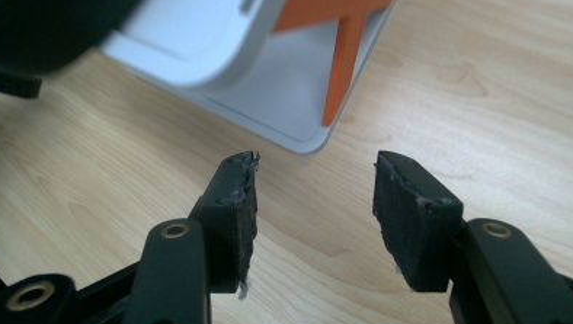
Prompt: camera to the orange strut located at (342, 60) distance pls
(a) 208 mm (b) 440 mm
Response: a

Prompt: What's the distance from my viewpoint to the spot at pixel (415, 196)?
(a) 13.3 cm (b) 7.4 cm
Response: b

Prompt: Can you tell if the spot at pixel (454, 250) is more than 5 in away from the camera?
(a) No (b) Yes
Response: a

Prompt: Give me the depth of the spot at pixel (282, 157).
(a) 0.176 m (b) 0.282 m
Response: b

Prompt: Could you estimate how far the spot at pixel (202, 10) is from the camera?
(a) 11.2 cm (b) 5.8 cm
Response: a

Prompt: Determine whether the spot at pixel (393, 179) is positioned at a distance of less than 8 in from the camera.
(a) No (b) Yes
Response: b

